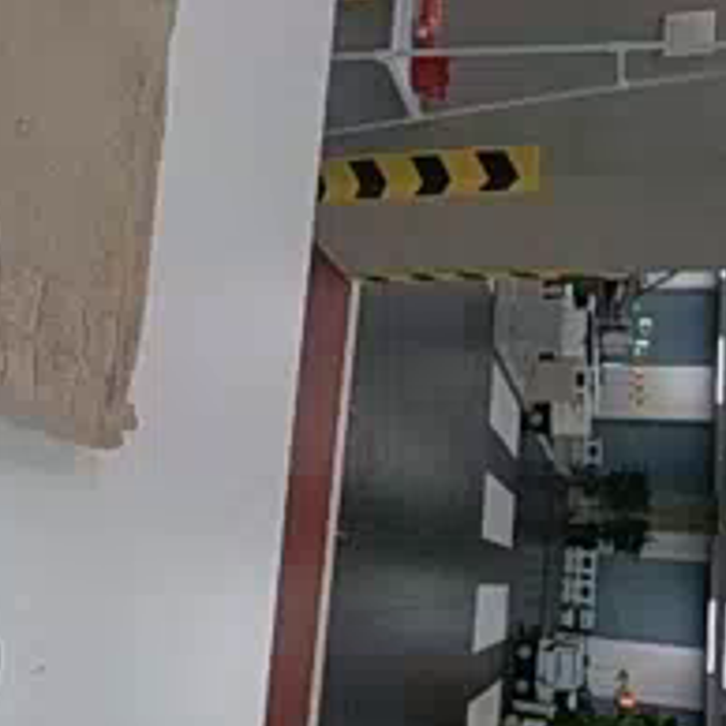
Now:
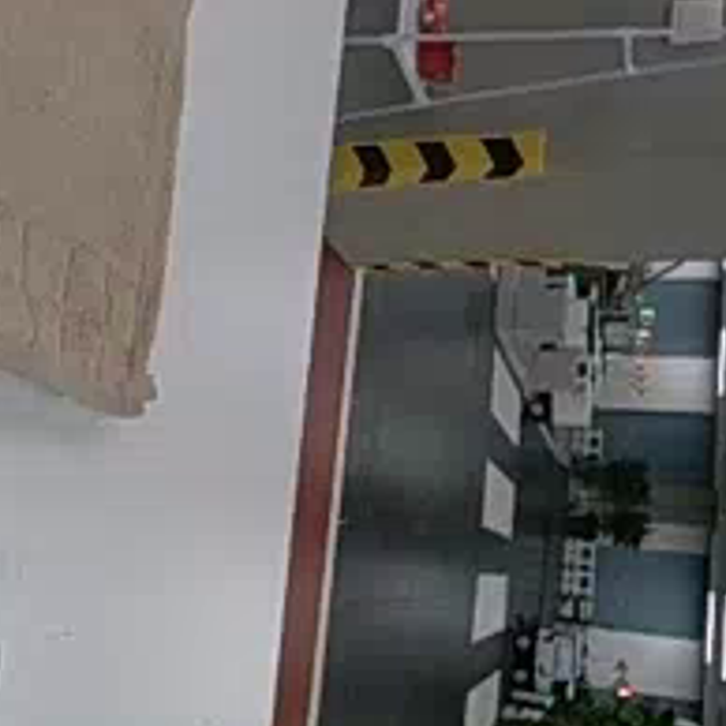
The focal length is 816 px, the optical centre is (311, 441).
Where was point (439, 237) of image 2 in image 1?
[435, 250]
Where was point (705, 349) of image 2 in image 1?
[703, 358]
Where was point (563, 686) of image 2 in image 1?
[564, 696]
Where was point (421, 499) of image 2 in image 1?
[419, 511]
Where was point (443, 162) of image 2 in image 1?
[438, 176]
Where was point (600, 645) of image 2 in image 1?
[601, 654]
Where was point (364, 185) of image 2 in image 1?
[359, 198]
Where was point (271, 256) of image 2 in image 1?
[257, 279]
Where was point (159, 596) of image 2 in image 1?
[142, 626]
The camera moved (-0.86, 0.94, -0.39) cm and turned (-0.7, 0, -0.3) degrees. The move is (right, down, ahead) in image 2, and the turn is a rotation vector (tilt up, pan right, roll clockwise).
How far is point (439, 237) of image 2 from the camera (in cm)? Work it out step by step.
Same point in image 1: (435, 250)
Lens distortion: small
With the camera's turn undone = (435, 250) rotated by (0.7, 0, 0.3) degrees = (436, 240)
Disparity in x = 436 - 439 = -3 px, too small to triangulate
Estimated depth ≈ 280.1 cm
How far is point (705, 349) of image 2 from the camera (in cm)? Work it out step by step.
Same point in image 1: (703, 358)
Lens distortion: small
With the camera's turn undone = (703, 358) rotated by (0.7, 0, 0.3) degrees = (704, 350)
Disparity in x = 704 - 705 = -1 px, too small to triangulate
Estimated depth ≈ 1081.0 cm
